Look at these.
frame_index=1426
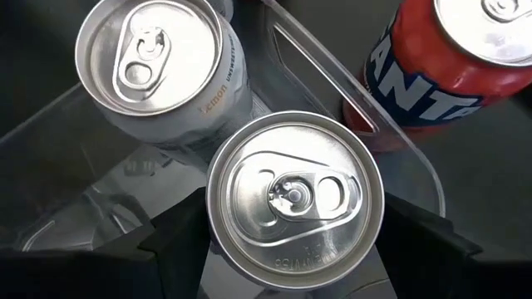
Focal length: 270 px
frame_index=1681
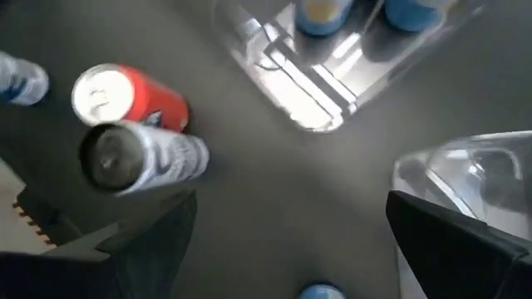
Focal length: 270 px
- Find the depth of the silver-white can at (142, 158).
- 200 millimetres
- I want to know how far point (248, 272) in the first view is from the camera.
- 77 millimetres
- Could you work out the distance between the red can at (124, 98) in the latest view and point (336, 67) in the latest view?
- 242 millimetres
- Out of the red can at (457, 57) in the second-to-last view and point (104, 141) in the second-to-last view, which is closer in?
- the red can at (457, 57) in the second-to-last view
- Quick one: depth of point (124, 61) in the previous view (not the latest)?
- 98 millimetres
